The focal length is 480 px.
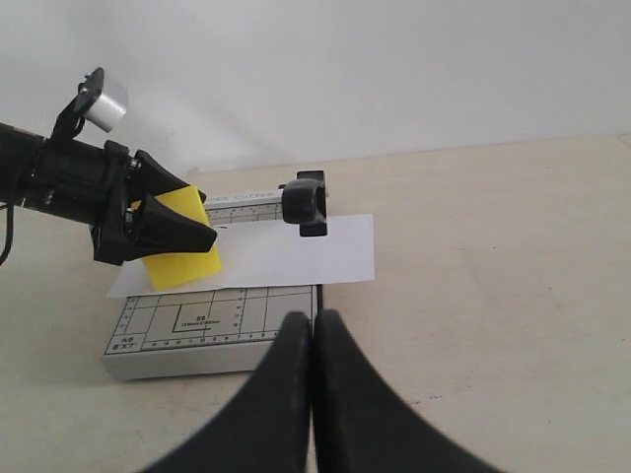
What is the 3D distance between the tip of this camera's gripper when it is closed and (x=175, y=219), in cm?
30.5

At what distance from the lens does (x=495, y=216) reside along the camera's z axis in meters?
0.550

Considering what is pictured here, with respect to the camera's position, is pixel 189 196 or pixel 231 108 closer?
pixel 189 196

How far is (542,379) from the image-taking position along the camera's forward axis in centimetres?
37.6

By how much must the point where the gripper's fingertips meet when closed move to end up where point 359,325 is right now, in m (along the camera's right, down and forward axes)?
(0.041, 0.068, 0.322)

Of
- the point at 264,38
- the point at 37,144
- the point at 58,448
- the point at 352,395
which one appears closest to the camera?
the point at 352,395

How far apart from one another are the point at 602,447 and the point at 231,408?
35.0 cm

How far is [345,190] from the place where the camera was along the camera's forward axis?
0.636 m

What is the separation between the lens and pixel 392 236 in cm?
54.3

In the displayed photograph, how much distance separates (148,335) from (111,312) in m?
0.107

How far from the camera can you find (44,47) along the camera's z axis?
0.617m

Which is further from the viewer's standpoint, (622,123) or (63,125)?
(622,123)

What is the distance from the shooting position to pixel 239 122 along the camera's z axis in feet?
2.208

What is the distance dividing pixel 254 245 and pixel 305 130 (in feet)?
0.786

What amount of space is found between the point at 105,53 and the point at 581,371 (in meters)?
0.620

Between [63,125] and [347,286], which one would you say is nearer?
[63,125]

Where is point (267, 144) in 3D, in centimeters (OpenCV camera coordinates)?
(-6.7, -10.2, 69.3)

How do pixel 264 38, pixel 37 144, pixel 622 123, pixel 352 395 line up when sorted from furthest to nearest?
pixel 622 123, pixel 264 38, pixel 37 144, pixel 352 395

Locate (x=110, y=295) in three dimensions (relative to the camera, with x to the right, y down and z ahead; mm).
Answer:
(-191, 75, 460)

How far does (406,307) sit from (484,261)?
102mm

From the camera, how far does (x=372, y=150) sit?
2.278 feet

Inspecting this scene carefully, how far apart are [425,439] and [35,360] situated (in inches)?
19.30

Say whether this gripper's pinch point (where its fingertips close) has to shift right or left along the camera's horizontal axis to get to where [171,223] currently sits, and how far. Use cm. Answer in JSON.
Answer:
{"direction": "left", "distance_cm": 11.7}

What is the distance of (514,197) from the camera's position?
0.576 meters

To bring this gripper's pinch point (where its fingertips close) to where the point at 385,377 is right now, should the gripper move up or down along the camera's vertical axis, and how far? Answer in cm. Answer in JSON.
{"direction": "down", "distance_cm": 9.9}

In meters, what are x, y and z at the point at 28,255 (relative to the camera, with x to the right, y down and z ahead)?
(-0.352, 0.049, 0.602)

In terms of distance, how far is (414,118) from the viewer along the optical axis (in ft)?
2.173
